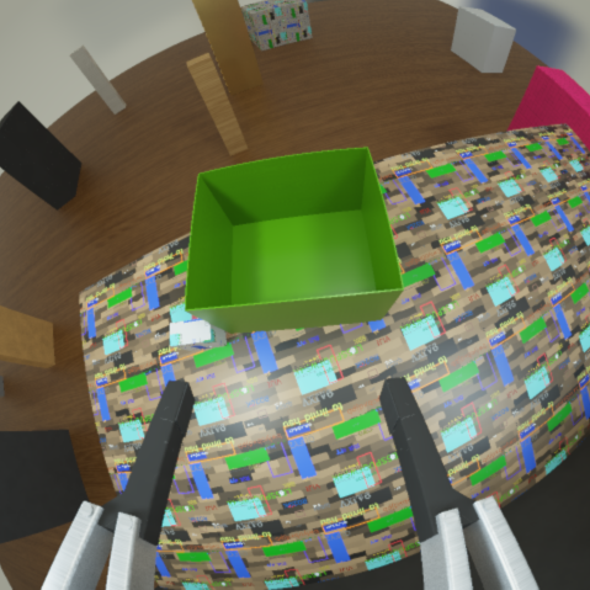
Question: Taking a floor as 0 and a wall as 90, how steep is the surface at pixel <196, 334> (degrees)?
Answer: 0 deg

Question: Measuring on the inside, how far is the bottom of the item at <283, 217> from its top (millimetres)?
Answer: 165 mm

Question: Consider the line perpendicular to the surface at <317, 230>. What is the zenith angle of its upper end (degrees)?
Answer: 0 deg

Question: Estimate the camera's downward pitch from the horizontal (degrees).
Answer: 71 deg

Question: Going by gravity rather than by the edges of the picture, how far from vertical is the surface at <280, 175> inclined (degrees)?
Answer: 0 deg

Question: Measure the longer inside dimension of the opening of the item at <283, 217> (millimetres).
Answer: 255 mm

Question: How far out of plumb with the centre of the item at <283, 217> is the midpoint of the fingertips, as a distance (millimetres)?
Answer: 202 mm

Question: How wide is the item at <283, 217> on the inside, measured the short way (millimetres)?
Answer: 215 mm

